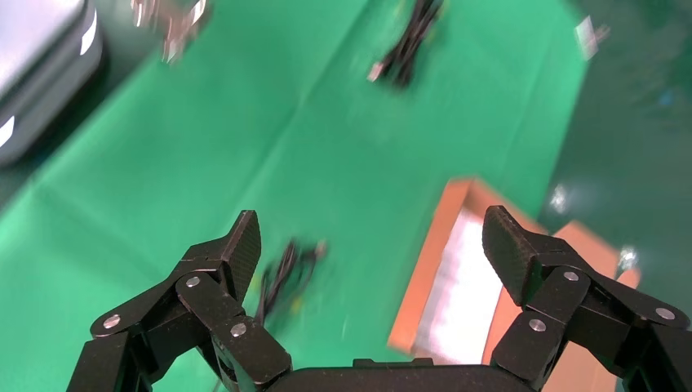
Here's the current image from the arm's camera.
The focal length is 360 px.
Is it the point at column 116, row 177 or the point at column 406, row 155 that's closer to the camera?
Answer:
point at column 116, row 177
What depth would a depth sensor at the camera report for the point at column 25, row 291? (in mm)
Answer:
301
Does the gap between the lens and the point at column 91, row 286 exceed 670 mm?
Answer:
No
